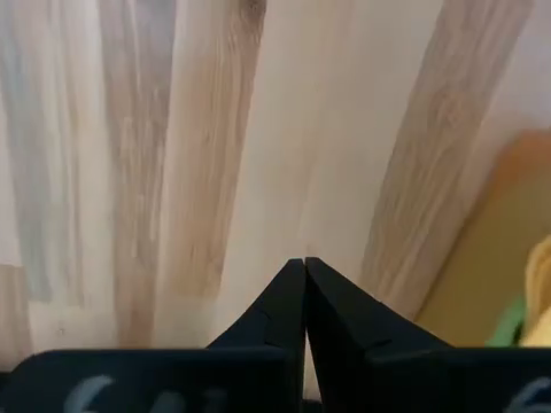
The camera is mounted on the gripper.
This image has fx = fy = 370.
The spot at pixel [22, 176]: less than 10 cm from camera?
no
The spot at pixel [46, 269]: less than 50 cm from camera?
yes
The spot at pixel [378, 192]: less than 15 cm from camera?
no
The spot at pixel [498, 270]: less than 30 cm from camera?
yes
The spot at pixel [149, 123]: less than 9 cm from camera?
no
